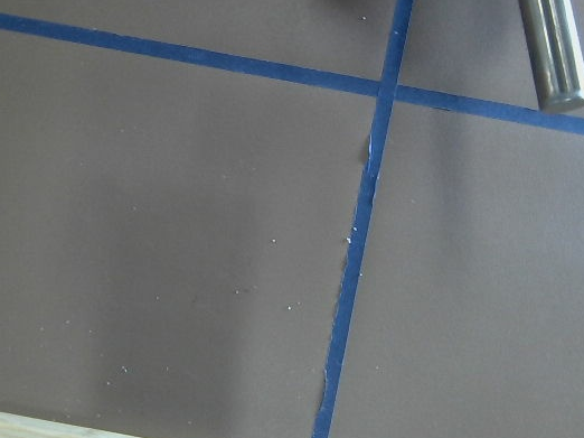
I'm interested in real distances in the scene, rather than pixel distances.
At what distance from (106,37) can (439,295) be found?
0.263 m

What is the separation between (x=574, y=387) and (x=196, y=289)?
0.242 m

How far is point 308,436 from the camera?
0.329 metres

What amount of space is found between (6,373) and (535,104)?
37.2cm

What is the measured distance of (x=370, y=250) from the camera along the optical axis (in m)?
0.325

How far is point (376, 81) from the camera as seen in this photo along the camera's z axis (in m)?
0.320

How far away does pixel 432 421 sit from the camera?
33.0 centimetres

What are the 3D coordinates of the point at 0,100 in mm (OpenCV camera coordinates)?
(-185, -75, 319)

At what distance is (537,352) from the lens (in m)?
0.329

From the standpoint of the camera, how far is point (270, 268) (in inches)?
12.78

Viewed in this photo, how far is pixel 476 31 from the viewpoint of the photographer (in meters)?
0.319

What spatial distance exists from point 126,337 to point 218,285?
0.067 m

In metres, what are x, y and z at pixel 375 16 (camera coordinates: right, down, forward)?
(0.051, -0.125, 0.318)

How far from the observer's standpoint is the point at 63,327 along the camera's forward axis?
32.5cm

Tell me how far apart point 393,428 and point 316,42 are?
24.5 centimetres

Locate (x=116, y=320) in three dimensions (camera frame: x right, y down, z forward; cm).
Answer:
(-11.1, 6.4, 32.5)

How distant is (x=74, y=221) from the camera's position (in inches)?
12.70

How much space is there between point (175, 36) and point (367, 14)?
120 millimetres
